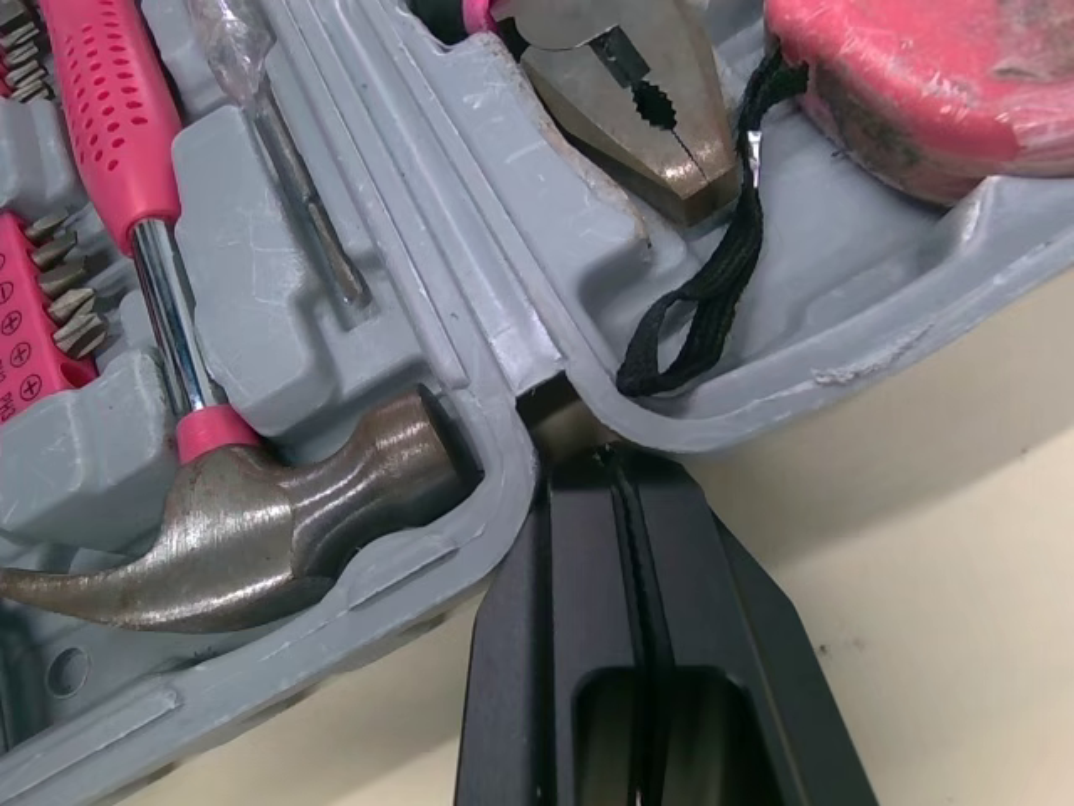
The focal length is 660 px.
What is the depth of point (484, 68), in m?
0.11
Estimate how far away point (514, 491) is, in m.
0.08
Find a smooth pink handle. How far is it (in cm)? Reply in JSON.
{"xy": [121, 109], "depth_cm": 13.0}
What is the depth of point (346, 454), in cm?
9.7
